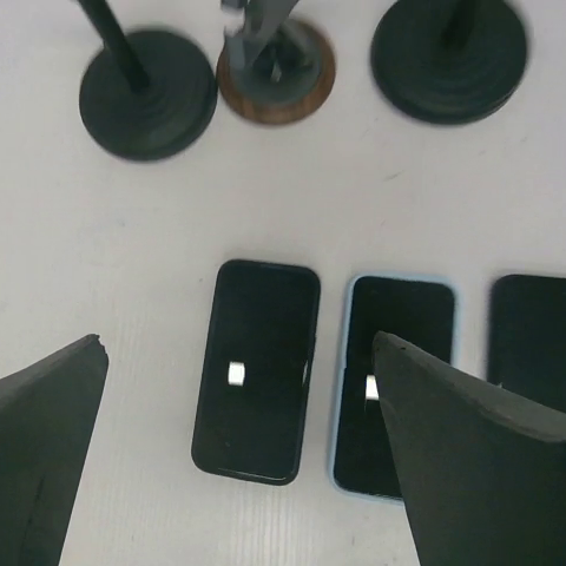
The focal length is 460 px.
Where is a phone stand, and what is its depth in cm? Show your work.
Location: (447, 58)
Edges: (372, 62), (525, 62)
Apparent span = 525 - 372 = 153 px
Physical span ≈ 10.6 cm
Depth = focal length · physical span / apparent span = 460 · 10.6 / 153 = 31.9 cm
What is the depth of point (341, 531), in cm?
30.6
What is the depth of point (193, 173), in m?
0.359
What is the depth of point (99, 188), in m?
0.368
